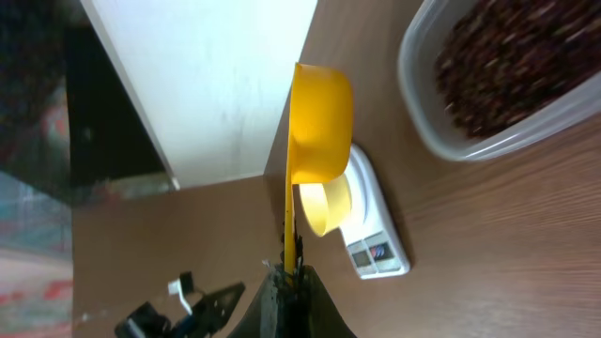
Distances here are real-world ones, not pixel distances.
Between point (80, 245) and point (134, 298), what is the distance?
0.900 ft

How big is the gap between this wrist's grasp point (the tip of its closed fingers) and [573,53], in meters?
0.20

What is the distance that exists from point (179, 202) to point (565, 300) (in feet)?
3.89

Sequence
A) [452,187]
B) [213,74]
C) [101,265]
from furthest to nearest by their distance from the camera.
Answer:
[101,265] → [213,74] → [452,187]

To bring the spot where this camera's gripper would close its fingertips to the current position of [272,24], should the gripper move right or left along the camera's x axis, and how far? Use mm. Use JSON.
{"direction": "left", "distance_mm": 48}

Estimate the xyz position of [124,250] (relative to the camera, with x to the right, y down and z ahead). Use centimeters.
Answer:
(-62.9, 29.7, 109.8)

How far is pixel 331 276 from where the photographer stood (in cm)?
72.4

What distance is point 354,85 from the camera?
483 mm

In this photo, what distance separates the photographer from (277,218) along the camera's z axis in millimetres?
1220

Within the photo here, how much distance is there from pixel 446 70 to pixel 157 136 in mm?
782

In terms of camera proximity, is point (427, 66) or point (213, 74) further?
point (213, 74)

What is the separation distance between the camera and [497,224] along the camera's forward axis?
0.903ft

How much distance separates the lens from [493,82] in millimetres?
206

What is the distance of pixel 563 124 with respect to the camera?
0.15 metres

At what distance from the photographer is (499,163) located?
26.3 cm

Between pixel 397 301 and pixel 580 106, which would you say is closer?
pixel 580 106

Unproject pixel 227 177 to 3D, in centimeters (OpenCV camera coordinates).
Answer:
(-29.3, 4.0, 127.5)

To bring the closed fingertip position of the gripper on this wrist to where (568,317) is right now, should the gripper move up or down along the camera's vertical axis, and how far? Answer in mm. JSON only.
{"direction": "down", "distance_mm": 79}

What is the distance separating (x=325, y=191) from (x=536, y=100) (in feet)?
0.96

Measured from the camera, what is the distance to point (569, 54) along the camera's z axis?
0.17m

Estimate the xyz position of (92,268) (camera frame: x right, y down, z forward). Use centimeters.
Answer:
(-71.9, 35.2, 105.7)

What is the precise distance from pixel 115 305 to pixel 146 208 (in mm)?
344

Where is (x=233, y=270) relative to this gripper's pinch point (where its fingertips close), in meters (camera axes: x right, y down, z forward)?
(-0.246, 0.356, 1.066)

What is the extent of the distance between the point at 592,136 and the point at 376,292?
404mm

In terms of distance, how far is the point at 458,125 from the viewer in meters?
0.23

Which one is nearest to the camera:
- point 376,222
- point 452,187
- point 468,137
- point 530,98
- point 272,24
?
point 530,98
